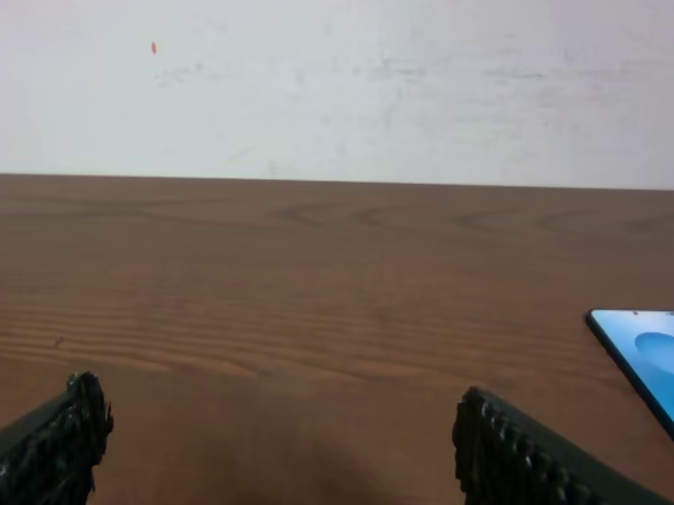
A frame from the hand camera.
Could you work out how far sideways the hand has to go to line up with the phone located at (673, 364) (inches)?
10.8 inches to the right.
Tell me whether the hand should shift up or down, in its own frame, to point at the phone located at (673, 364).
Down.
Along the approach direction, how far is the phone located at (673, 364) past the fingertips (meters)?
0.180 meters.
